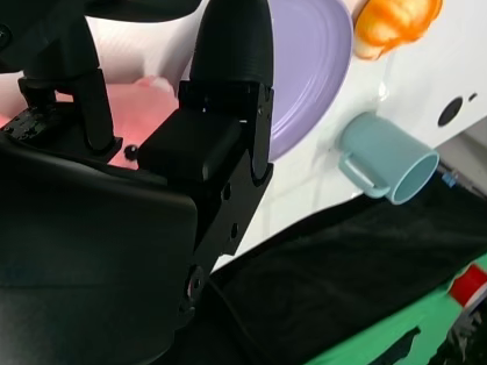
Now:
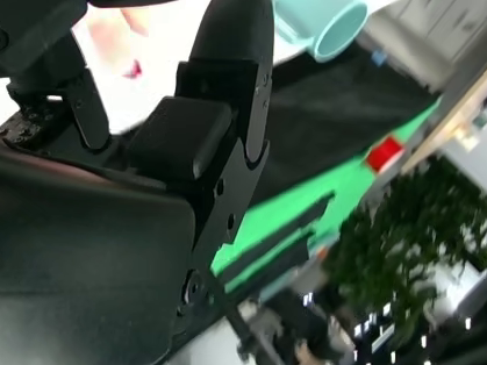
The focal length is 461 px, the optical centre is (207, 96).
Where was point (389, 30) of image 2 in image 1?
[456, 146]
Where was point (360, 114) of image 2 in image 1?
[438, 241]
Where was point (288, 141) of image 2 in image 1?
[365, 271]
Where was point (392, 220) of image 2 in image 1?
out of view
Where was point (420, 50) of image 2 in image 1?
out of view
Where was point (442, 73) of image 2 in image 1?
out of view
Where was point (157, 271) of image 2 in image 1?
on the gripper
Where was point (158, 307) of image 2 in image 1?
on the gripper
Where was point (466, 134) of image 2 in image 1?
out of view
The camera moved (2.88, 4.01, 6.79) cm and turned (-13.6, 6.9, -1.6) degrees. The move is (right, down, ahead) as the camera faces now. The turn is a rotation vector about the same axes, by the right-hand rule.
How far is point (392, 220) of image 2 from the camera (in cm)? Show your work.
In image 1: out of view, so can't triangulate
Depth ≈ 346.7 cm
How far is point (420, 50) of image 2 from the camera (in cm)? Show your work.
In image 1: out of view, so can't triangulate
Depth ≈ 208.5 cm
